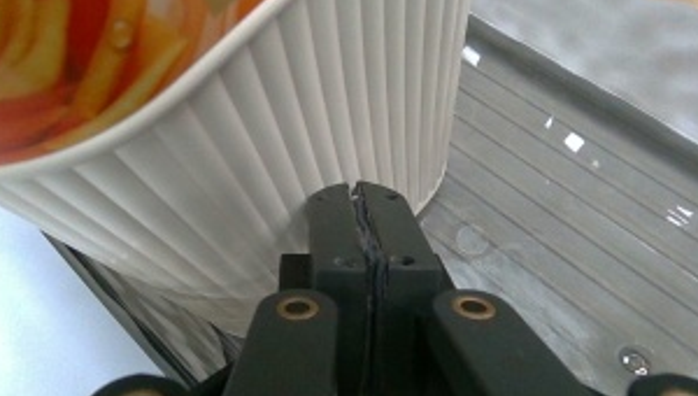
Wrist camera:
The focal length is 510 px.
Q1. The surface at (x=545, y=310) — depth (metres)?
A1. About 0.156 m.

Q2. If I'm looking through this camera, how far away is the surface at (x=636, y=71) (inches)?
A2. It's roughly 6.7 in from the lens.

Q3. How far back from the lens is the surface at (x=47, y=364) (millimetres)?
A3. 158 mm from the camera.

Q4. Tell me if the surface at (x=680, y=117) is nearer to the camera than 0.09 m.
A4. nope

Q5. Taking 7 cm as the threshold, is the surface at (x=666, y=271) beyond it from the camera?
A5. yep

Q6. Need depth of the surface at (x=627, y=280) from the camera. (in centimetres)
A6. Its depth is about 15.8 cm.

